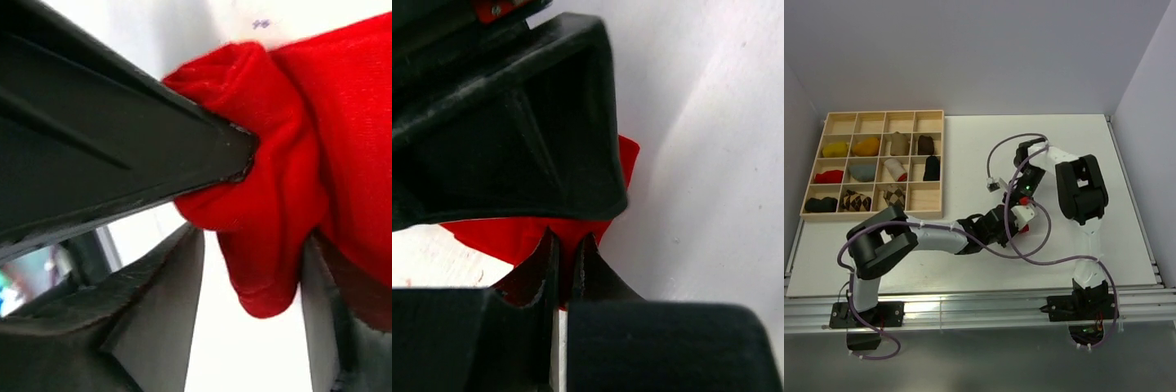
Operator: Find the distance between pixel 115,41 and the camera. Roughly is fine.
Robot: Looks like 21 centimetres.
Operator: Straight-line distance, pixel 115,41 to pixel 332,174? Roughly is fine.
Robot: Roughly 13 centimetres in a straight line.
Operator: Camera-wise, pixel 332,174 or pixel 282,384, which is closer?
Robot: pixel 332,174
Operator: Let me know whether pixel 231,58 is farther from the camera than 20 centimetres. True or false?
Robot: False.
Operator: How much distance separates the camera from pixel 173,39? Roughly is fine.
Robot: Maybe 17 centimetres.
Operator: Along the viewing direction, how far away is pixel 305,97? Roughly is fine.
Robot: 13 centimetres or so.
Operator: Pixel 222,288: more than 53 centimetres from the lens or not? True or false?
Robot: False.
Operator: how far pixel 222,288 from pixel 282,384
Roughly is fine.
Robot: Roughly 6 centimetres.
